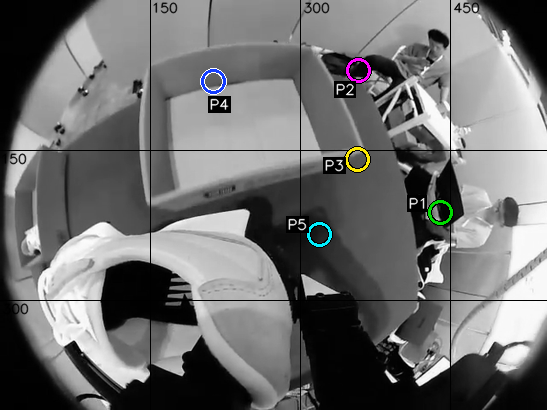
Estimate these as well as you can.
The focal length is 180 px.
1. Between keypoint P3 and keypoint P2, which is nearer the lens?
Keypoint P3
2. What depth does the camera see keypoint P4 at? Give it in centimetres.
33.1 cm
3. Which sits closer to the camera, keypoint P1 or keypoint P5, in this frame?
Keypoint P5
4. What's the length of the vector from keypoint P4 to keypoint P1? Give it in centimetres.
127.5 cm
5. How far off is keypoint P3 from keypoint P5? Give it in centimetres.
23.8 cm
